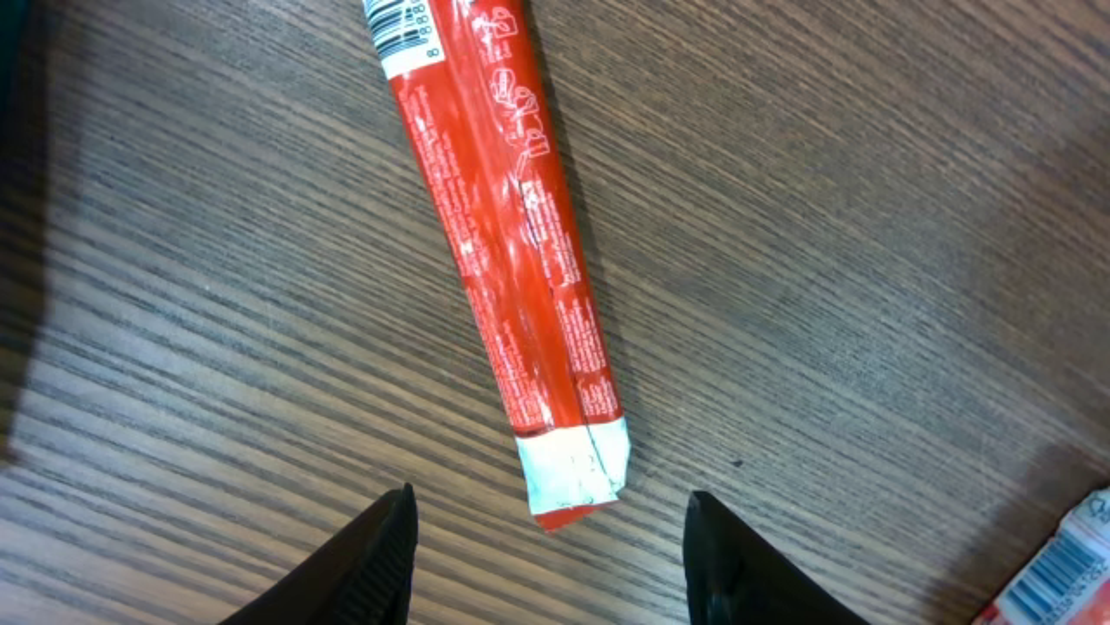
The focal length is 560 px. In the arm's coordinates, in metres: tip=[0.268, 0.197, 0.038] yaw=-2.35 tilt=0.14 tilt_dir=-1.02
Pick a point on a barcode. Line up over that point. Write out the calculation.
Barcode: pixel (394, 46)
Going straight down, the gripper lands at: (544, 421)
Offset right in the image ≈ -0.031 m
Offset up in the image ≈ 0.078 m
Image right, in the arm's axes = (cos(yaw), sin(yaw)) = (cos(-2.35), sin(-2.35)) = (-0.703, -0.711)
Image up, in the arm's axes = (-sin(yaw), cos(yaw)) = (0.711, -0.703)
Move = offset right · image right + offset up · image up = -0.031 · (-0.703, -0.711) + 0.078 · (0.711, -0.703) = (0.077, -0.033) m
Target = tip + move = (0.268, 0.197) + (0.077, -0.033) = (0.345, 0.164) m
Length of the move = √(0.077² + (-0.033)²) = 0.084 m
Lined up already (within 0.02 m)? 0.084 ≥ 0.02, so no
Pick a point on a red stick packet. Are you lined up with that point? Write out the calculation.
Red stick packet: pixel (453, 46)
Going straight down, the gripper lands at: (544, 421)
Offset right in the image ≈ -0.019 m
Offset up in the image ≈ 0.079 m
Image right, in the arm's axes = (cos(yaw), sin(yaw)) = (cos(-2.35), sin(-2.35)) = (-0.703, -0.711)
Image up, in the arm's axes = (-sin(yaw), cos(yaw)) = (0.711, -0.703)
Move = offset right · image right + offset up · image up = -0.019 · (-0.703, -0.711) + 0.079 · (0.711, -0.703) = (0.070, -0.042) m
Target = tip + move = (0.268, 0.197) + (0.070, -0.042) = (0.338, 0.155) m
Length of the move = √(0.070² + (-0.042)²) = 0.082 m
Lined up (within 0.02 m)? 0.082 ≥ 0.02, so no
